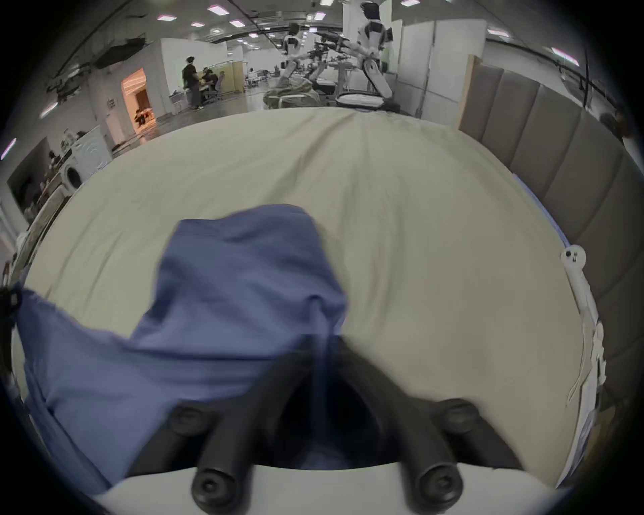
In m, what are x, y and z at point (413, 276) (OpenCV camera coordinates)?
(0.078, 0.016, 0.152)

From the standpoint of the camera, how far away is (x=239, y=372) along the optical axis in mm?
93

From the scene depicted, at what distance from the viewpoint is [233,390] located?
85mm

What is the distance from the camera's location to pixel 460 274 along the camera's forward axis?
154 millimetres

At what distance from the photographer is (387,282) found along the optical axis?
0.483 ft

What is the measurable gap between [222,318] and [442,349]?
159 millimetres

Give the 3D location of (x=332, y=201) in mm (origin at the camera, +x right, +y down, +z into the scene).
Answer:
(12, -61, 201)

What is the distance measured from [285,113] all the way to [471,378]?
69.8 centimetres

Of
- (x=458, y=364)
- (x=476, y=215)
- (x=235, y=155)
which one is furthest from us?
(x=235, y=155)

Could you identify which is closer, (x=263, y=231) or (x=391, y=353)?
(x=391, y=353)

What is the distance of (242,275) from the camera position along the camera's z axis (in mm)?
125

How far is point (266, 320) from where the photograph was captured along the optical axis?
0.111m

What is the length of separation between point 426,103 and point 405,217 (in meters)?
3.109

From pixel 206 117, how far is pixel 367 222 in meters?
4.364

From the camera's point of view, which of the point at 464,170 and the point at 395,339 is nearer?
the point at 395,339

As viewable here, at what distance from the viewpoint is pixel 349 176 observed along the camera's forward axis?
0.234m

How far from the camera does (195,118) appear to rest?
2.758 meters

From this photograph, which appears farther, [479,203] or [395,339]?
[479,203]

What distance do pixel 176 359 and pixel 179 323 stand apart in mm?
25

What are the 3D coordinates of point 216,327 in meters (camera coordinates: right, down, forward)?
(-0.068, 0.044, 0.105)

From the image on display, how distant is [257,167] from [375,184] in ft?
0.539

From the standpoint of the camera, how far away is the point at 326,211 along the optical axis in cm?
19.1

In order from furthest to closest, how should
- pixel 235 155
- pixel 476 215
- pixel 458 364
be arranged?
pixel 235 155 > pixel 476 215 > pixel 458 364
